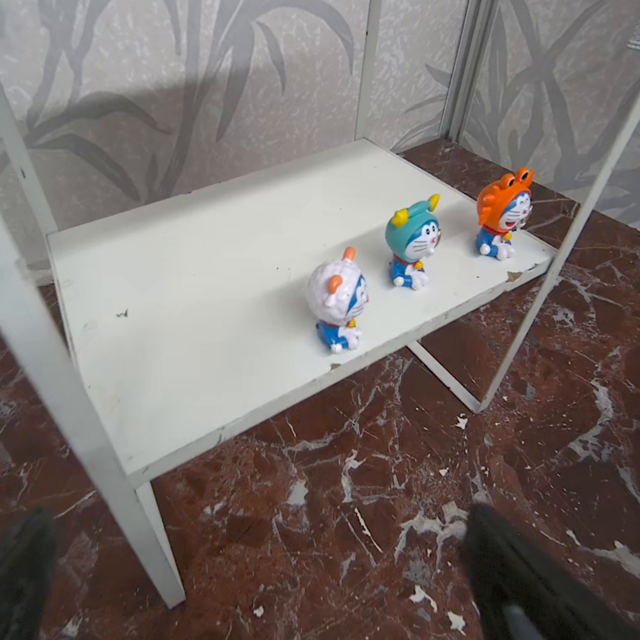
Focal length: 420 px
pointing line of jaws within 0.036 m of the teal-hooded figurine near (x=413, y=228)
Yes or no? No.
